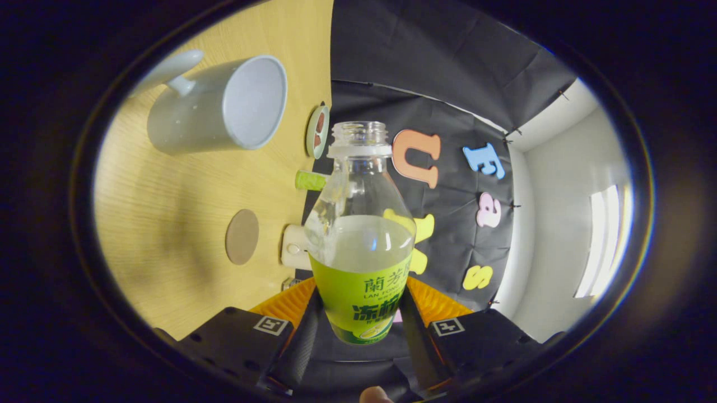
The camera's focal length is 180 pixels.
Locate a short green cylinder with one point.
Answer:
[310, 180]
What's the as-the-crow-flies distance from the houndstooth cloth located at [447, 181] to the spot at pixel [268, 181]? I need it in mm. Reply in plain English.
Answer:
No houndstooth cloth in view, so I can't say.
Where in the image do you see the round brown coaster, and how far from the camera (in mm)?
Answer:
[242, 236], 282 millimetres
